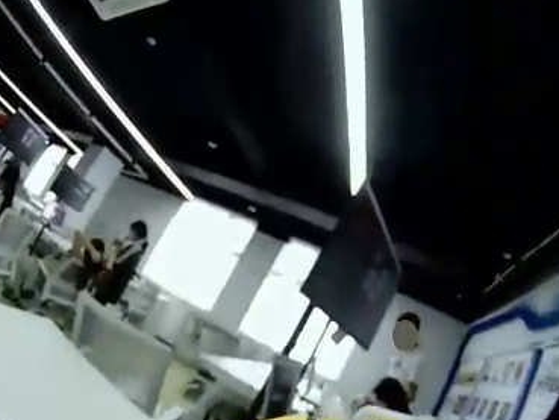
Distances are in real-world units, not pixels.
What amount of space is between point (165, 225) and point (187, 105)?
8.663ft

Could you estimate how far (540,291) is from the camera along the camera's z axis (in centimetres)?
218.4

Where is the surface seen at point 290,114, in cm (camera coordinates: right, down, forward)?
(8.1, -87.6, 284.5)

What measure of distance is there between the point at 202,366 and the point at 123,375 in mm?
1233

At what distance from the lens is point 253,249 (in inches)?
202.28

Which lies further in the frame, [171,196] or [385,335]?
[171,196]

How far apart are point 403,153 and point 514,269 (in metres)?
1.777

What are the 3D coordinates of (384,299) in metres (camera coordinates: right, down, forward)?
(0.401, 0.338, 1.150)

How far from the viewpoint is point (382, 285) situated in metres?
1.099

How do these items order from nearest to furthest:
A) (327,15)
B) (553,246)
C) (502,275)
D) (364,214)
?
(364,214) → (327,15) → (553,246) → (502,275)

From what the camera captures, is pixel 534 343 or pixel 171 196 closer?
pixel 534 343

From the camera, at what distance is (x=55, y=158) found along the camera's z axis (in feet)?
18.041

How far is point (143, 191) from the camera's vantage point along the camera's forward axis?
19.265 feet

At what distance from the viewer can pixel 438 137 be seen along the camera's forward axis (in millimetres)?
2134

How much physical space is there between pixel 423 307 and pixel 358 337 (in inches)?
147.54

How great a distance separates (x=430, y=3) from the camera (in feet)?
4.301

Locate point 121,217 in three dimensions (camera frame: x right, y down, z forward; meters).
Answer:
(-3.023, 0.033, 5.638)

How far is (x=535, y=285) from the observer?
2.343 metres

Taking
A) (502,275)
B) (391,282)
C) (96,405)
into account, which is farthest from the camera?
(502,275)

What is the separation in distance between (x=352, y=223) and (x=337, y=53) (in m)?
1.635

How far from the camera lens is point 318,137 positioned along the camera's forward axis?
294.2cm

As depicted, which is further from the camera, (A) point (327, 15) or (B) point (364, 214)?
(A) point (327, 15)

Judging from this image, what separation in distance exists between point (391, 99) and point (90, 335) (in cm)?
222.6
